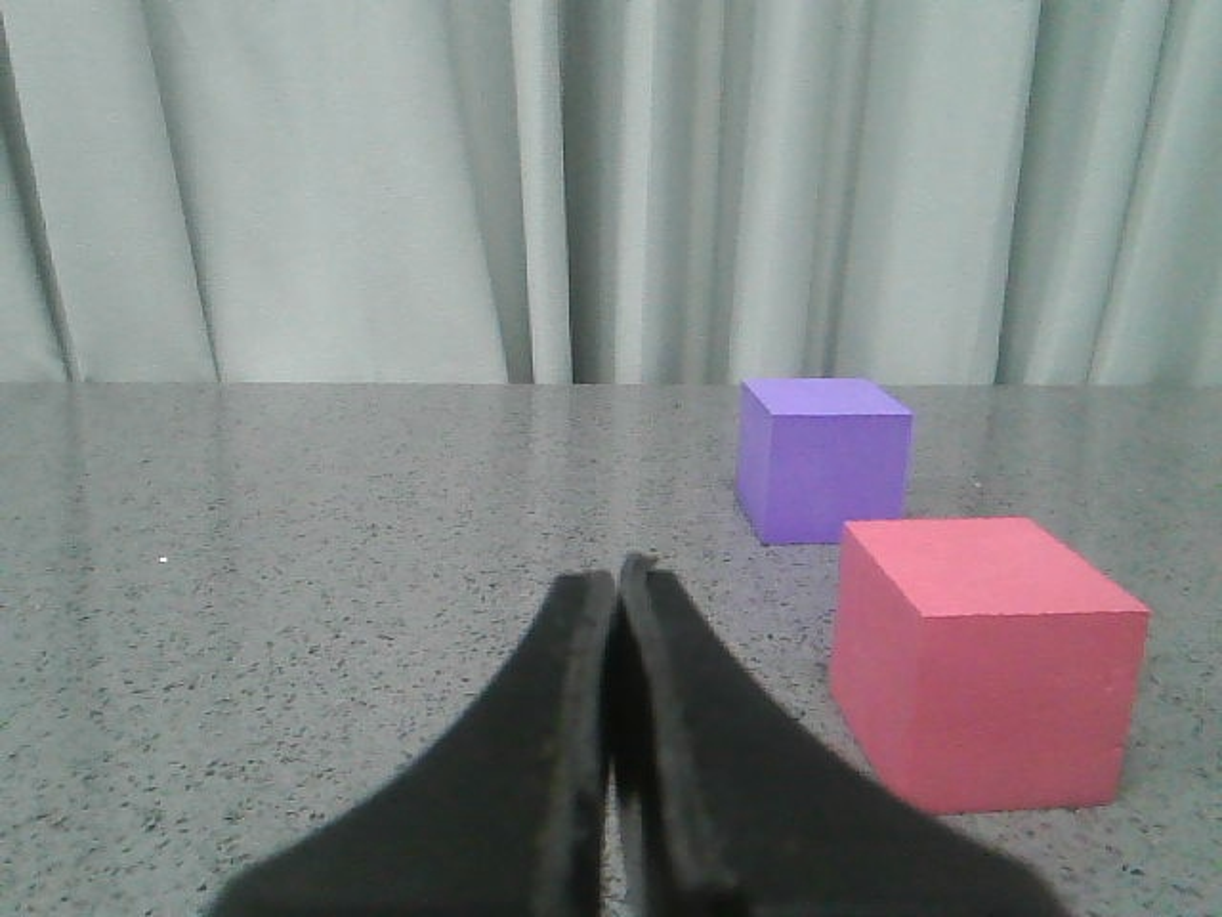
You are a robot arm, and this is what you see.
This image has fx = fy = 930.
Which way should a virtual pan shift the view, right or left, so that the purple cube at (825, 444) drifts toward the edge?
Left
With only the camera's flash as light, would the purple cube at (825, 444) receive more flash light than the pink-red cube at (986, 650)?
No
